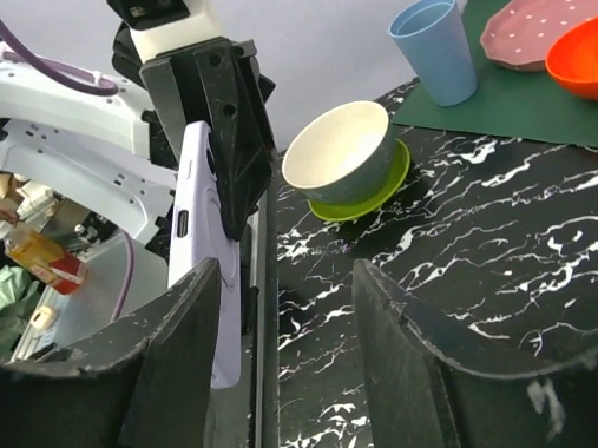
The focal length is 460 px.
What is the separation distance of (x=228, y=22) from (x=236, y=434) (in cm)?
58.2

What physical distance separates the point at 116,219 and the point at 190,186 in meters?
0.342

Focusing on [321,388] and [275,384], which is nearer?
[321,388]

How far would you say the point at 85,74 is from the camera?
0.427 metres

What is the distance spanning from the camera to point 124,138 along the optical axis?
1.415 feet

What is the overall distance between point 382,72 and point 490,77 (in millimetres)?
200

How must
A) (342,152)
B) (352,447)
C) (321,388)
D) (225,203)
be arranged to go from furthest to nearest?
(342,152)
(321,388)
(352,447)
(225,203)

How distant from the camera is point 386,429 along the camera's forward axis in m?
0.101

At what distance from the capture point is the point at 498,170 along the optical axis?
1.695 ft

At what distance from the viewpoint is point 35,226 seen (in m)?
1.320

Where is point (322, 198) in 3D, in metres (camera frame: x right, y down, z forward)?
(0.029, -0.032, 0.581)

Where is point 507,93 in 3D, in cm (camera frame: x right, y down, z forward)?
(26.6, -16.6, 58.3)

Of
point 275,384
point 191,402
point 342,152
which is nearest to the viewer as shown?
point 191,402

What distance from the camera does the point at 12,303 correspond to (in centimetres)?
148.3

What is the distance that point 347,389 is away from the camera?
44.8cm

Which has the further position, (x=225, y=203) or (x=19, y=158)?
(x=19, y=158)

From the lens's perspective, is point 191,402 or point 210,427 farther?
point 210,427

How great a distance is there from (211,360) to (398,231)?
435mm

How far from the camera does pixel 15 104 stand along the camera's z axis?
16.65 inches

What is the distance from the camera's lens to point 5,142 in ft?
1.522

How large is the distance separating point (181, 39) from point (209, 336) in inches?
9.19

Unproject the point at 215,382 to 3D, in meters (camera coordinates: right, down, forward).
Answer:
(-0.039, 0.073, 0.216)

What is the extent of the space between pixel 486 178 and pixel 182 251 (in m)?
0.415
